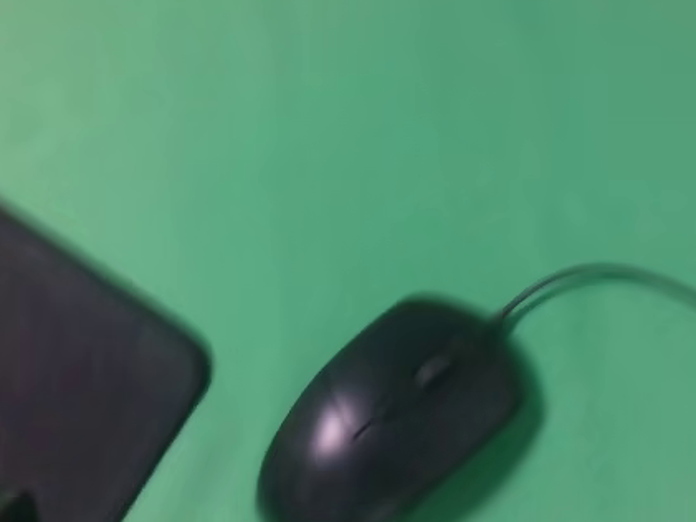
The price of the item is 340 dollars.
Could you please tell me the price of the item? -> The item's price is 340 dollars.
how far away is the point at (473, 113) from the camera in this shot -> around 39.3 centimetres
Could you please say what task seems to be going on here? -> No clear task can be seen, though the camera may be approaching the items on the surface to handle them.
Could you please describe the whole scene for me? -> A black wired computer mouse lies on a plain green surface, with its cable curving off to the right. At the left edge there is part of a flat, dark object with a rounded corner. The picture is somewhat blurry.
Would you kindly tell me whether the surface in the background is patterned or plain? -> It looks mostly plain, with only soft variations in shade.
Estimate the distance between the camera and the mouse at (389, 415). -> around 34.6 centimetres
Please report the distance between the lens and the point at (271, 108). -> around 42.2 centimetres
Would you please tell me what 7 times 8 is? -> 7 times 8 is 56.
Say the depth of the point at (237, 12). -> around 43.7 centimetres
